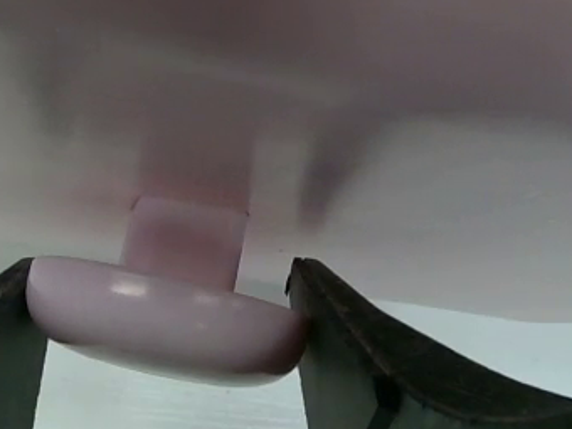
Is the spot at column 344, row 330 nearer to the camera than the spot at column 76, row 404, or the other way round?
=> The spot at column 344, row 330.
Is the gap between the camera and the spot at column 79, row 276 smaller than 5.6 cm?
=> Nope.
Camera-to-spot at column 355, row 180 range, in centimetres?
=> Approximately 11.8 cm.
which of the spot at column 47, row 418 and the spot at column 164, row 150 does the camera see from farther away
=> The spot at column 47, row 418.
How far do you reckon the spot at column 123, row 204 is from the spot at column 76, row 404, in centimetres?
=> Approximately 16.6 cm.
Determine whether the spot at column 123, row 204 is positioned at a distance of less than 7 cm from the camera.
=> Nope.
